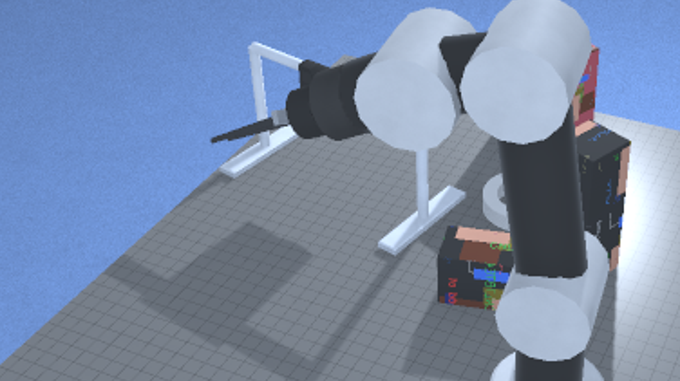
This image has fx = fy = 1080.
| closer: the spot at pixel (255, 147) or the box at (474, 268) | box at (474, 268) |
| shallower of the spot at pixel (601, 273) and the spot at pixel (498, 257) | spot at pixel (601, 273) |
| est. distance the spot at pixel (601, 273) to the spot at pixel (615, 244) (meters) | 0.3 |
| estimated depth of the spot at pixel (650, 118) (meters) | 2.8 |
